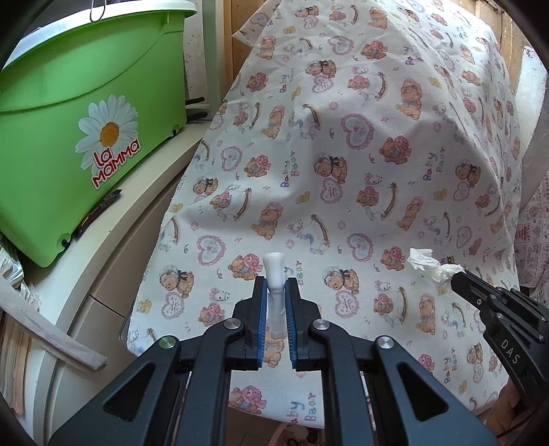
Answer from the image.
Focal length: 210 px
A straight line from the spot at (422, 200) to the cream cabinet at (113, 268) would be 15.5 inches long.
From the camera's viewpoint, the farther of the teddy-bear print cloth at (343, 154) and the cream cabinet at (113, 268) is the cream cabinet.
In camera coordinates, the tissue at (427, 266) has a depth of 5.2 inches.
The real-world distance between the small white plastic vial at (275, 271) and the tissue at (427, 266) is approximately 4.8 inches.
